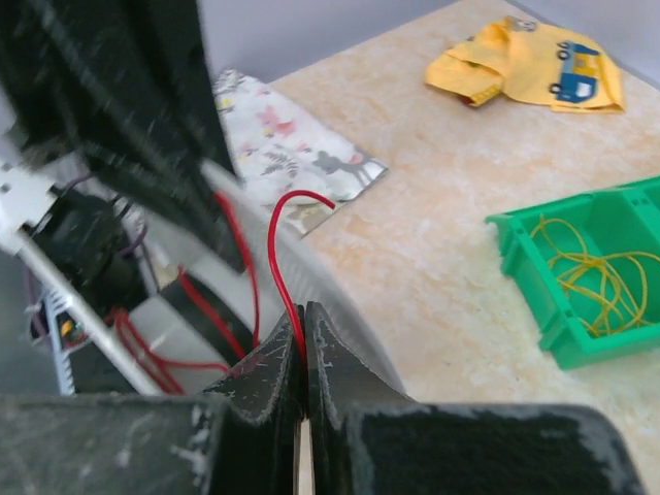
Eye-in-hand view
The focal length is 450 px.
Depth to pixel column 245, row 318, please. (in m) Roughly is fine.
0.19m

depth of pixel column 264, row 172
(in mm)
588mm

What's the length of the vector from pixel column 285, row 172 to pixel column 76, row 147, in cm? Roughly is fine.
42cm

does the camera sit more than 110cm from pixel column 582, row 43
no

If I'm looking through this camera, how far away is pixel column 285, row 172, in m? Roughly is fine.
0.58m

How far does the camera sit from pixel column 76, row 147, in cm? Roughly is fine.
17cm

